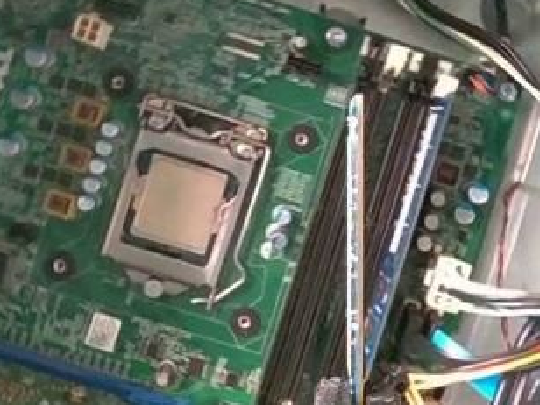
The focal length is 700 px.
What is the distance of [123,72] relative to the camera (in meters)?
0.273

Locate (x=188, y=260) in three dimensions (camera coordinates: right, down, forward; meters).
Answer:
(-0.031, 0.022, 0.274)

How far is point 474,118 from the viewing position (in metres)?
0.275

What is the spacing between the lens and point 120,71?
0.272m

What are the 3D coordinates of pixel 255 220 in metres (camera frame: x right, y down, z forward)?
(-0.006, 0.006, 0.277)

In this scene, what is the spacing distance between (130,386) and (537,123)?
0.635ft

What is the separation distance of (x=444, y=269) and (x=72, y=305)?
144mm

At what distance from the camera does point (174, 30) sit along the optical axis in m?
0.273

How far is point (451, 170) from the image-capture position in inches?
10.54

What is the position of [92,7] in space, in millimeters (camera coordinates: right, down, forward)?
(-70, -77, 272)

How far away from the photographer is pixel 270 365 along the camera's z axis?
0.904ft

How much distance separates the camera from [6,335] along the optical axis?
0.923 ft

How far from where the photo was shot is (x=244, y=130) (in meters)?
0.273

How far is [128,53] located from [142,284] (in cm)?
9.1

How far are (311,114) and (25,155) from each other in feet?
0.370

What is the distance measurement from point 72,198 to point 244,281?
0.240 feet

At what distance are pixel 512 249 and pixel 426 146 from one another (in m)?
0.074

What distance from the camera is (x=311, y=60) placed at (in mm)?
267
